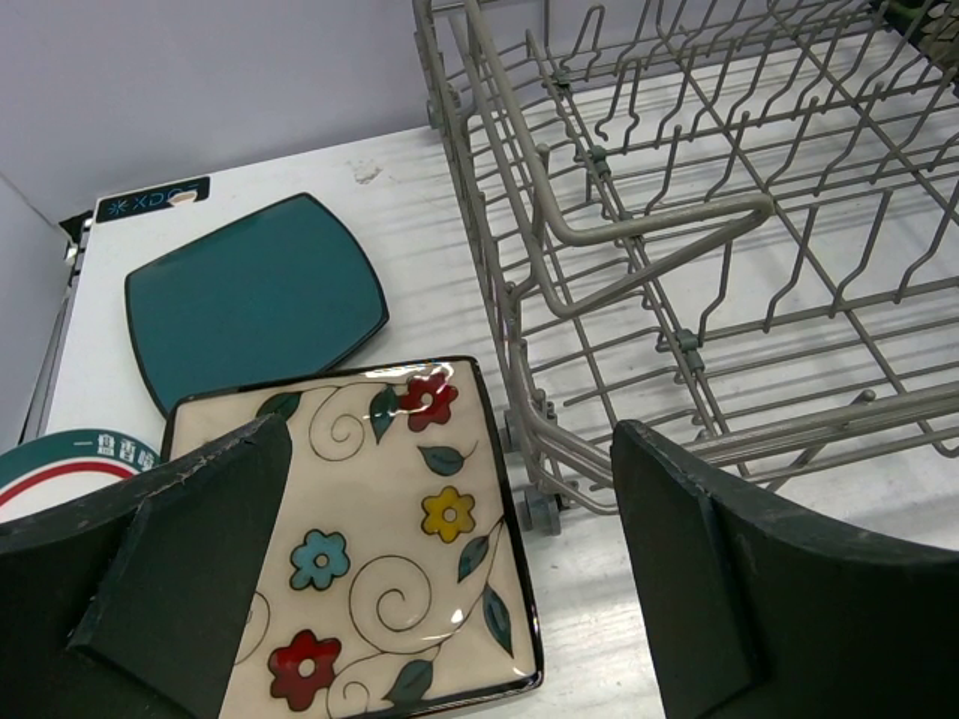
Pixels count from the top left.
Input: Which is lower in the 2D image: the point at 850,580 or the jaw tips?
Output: the point at 850,580
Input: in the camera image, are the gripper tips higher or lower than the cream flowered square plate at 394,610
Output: higher
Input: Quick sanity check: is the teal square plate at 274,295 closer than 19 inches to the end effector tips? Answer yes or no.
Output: yes
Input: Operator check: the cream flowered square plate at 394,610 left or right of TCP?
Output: left
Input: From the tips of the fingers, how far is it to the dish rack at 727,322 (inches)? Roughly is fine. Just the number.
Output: 13
